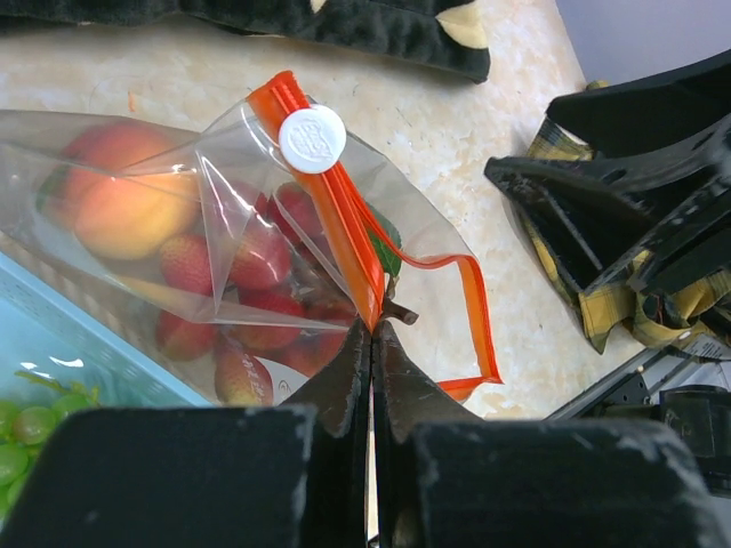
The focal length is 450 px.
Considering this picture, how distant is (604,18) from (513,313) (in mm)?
508

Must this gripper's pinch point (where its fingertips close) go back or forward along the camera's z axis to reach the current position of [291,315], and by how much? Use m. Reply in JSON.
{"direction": "forward", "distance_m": 0.075}

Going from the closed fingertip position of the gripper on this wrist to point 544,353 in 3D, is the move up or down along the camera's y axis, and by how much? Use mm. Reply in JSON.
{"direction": "down", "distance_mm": 64}

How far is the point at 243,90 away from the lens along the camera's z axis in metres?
0.357

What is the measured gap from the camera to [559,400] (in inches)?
18.17

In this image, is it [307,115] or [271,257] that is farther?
[271,257]

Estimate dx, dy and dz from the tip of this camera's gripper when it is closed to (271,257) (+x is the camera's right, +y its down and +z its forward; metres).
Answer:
(-0.051, -0.028, 0.074)

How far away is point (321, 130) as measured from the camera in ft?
0.354

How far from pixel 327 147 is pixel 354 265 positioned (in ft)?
0.110

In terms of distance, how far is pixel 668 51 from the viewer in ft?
1.984

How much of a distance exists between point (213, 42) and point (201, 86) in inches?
1.67

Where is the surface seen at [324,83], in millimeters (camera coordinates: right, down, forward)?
(-42, -172, 401)

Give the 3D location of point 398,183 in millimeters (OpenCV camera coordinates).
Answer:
(25, -86, 418)

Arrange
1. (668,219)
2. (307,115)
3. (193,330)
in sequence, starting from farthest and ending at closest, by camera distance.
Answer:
1. (193,330)
2. (668,219)
3. (307,115)

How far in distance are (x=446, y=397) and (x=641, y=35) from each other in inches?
29.50

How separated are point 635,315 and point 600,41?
0.446m

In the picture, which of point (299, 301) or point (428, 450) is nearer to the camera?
point (428, 450)

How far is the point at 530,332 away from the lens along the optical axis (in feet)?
1.523

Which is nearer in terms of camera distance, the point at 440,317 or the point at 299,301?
the point at 299,301

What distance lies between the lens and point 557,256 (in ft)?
0.695

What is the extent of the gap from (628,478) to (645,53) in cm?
77.6

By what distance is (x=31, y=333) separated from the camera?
0.819 feet

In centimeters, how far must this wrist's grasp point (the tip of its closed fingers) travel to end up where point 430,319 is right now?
25.8

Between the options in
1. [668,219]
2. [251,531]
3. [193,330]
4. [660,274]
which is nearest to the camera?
[251,531]

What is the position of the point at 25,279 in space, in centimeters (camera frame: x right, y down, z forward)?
(-14.7, 0.2, 18.7)

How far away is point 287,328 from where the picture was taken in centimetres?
22.7

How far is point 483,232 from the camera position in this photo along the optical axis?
18.22 inches
